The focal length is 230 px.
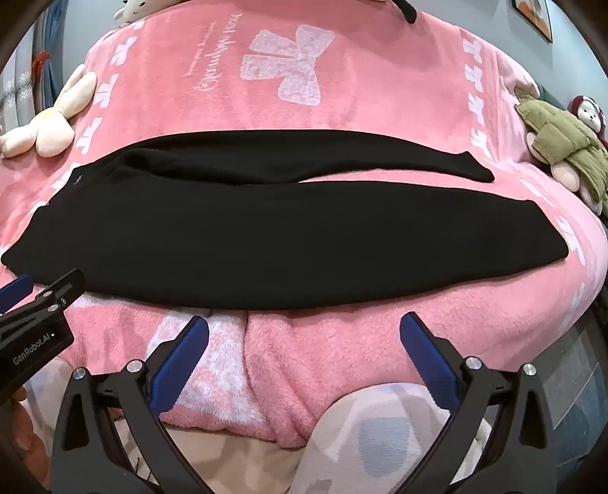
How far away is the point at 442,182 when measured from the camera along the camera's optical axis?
27.8cm

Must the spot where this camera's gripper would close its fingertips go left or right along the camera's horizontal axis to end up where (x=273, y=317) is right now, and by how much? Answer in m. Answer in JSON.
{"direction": "left", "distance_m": 0.021}

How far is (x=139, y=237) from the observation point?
18.4cm

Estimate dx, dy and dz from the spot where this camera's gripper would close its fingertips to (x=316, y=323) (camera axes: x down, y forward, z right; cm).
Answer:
(1.6, 2.6, 0.9)

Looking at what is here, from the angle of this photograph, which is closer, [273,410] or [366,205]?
[273,410]

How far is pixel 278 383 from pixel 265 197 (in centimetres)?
18.5

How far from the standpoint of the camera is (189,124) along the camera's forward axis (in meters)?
0.417

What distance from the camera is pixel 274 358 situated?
0.465 feet

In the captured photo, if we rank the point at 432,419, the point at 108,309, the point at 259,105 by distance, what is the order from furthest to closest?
the point at 259,105, the point at 108,309, the point at 432,419

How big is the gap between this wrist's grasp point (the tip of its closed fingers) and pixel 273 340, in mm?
38

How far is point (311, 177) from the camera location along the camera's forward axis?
30.8 cm

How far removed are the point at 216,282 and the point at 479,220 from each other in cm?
26.2

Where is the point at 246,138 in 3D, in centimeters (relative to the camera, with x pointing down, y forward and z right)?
(-18.1, 34.9, -9.2)

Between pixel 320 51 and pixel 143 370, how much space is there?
0.682 metres

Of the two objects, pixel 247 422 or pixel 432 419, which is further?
pixel 247 422

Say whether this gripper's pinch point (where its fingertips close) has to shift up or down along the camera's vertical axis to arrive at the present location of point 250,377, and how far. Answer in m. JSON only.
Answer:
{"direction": "down", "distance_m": 0.049}

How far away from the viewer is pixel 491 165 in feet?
1.323

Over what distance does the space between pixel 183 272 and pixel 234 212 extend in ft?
0.272

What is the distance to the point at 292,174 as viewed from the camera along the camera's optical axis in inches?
12.19

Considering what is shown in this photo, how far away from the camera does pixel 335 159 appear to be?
0.314 metres

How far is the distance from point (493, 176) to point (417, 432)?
0.421 metres

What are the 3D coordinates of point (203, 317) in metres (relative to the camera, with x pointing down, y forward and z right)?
(0.050, 0.153, -0.072)

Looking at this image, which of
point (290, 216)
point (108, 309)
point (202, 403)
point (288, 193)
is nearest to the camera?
point (202, 403)

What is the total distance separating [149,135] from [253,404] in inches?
21.24

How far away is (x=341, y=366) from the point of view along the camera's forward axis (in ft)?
0.448

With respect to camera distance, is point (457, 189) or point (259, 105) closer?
point (457, 189)

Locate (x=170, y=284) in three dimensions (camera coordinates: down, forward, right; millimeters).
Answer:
(28, 156, -100)
